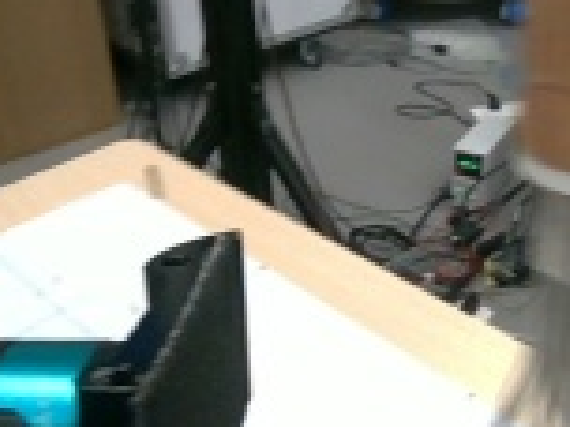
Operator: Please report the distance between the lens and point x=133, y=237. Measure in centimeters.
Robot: 66.4 centimeters.
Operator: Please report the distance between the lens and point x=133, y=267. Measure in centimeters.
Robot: 62.6 centimeters.
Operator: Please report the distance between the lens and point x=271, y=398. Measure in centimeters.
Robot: 49.4 centimeters.
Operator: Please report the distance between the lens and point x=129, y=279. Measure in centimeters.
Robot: 61.4 centimeters.
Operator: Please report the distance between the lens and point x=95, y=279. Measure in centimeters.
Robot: 61.7 centimeters.
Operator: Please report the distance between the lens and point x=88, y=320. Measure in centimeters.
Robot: 57.7 centimeters.
